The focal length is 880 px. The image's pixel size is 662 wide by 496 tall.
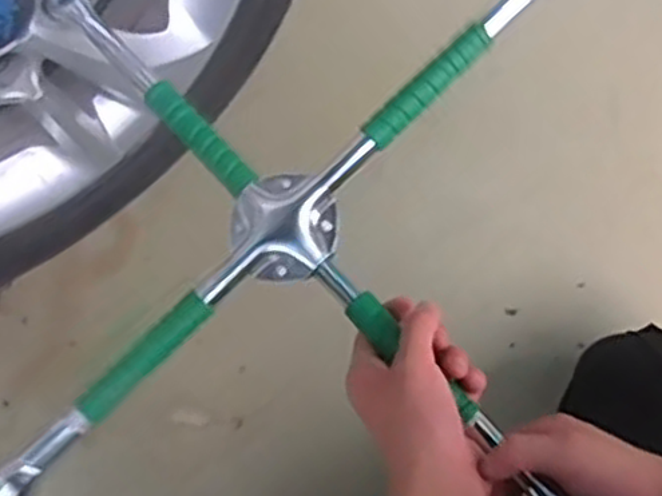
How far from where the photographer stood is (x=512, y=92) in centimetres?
91.6

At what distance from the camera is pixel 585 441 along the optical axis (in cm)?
43.2

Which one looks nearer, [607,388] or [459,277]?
[607,388]

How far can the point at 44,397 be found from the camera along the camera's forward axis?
90.2 centimetres

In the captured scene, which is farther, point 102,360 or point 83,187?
point 102,360

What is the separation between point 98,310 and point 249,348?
0.528ft

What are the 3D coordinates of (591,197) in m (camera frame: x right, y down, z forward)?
(0.269, -0.052, 0.890)

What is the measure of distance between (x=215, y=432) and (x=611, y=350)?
387 mm

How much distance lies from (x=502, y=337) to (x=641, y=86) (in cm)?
30.1

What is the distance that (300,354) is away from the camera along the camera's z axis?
2.921ft

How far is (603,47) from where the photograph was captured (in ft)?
2.967

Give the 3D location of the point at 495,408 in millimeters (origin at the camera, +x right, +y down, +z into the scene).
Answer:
(158, 154, 833)

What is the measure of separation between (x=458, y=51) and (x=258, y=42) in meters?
0.290

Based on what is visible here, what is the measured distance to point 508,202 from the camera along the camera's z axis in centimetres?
90.0

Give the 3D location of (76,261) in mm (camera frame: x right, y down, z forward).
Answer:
(-256, 14, 922)

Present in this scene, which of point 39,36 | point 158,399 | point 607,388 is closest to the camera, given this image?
point 39,36

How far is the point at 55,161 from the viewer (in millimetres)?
758

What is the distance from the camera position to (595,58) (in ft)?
2.968

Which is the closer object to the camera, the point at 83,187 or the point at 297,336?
the point at 83,187

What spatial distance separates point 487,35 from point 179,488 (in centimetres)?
53.6

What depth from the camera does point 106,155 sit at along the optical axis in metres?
0.776

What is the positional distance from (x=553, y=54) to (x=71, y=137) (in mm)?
491

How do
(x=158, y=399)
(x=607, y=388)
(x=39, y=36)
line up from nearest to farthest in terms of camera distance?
1. (x=39, y=36)
2. (x=607, y=388)
3. (x=158, y=399)
